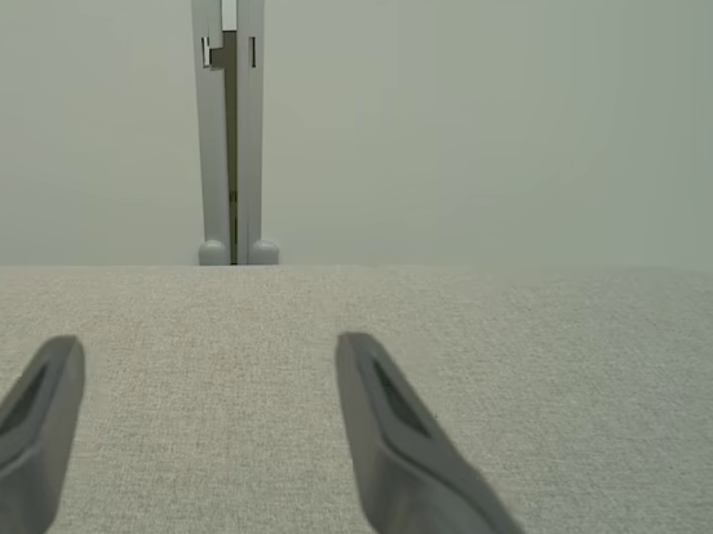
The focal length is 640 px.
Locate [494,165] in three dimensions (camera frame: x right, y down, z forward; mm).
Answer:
(166, -125, 879)

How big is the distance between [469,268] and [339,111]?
375 mm

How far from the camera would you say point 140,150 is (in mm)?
811

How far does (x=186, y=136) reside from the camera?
0.815 m

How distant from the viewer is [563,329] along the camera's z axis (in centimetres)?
44.1

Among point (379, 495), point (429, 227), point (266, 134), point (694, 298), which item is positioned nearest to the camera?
point (379, 495)

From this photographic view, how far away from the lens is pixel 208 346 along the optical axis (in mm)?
376

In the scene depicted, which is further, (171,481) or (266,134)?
(266,134)

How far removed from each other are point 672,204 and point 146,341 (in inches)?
30.09

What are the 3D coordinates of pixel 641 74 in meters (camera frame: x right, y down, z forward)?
(0.321, -0.222, 0.854)

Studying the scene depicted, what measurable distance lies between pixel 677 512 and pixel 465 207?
2.044ft

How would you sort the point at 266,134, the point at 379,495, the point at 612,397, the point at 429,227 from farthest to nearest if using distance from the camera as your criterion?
1. the point at 429,227
2. the point at 266,134
3. the point at 612,397
4. the point at 379,495

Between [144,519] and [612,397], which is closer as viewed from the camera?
[144,519]

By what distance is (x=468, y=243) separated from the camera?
0.920 metres

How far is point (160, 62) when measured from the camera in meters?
0.774

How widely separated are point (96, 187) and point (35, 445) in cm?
81.7

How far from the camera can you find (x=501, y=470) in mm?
308

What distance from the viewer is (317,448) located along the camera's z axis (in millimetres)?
305

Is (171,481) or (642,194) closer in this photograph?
(171,481)

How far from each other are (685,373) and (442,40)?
524 mm

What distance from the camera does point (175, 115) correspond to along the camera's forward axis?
801 mm

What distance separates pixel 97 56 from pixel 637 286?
0.631 m

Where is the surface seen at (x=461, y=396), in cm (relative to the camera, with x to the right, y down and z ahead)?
(5.4, 6.9, 35.7)
